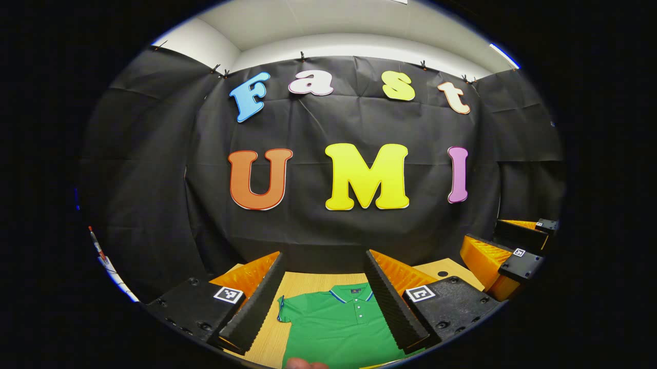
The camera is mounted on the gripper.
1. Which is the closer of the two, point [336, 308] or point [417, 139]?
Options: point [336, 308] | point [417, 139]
point [336, 308]
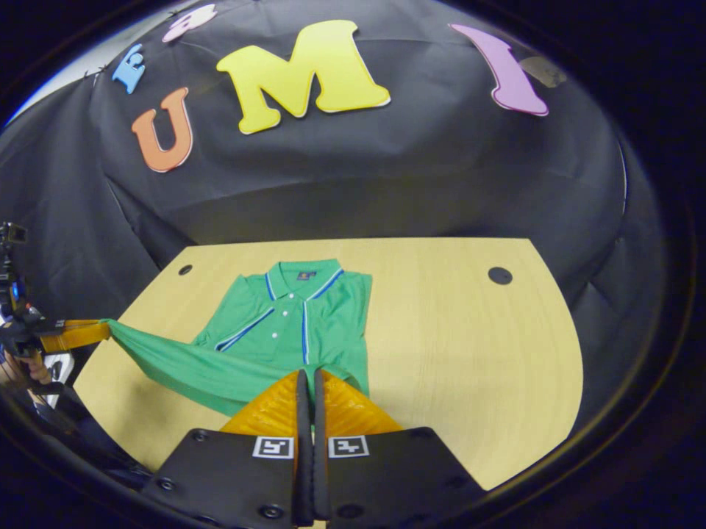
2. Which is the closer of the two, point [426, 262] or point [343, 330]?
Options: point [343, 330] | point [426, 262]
point [343, 330]
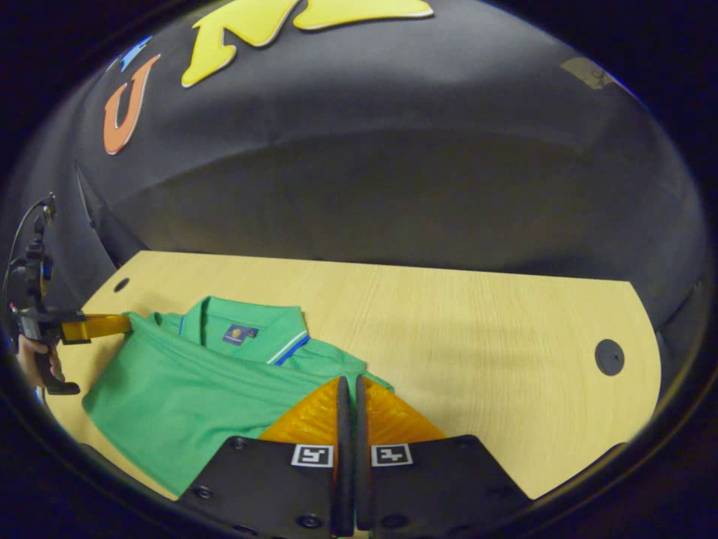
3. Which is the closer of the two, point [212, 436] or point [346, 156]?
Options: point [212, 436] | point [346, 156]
point [212, 436]
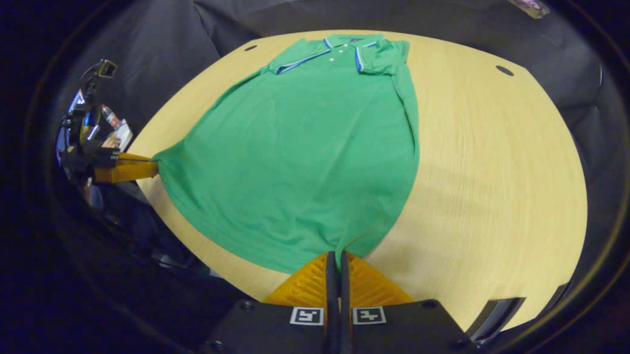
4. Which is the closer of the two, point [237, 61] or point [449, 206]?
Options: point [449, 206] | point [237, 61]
point [449, 206]
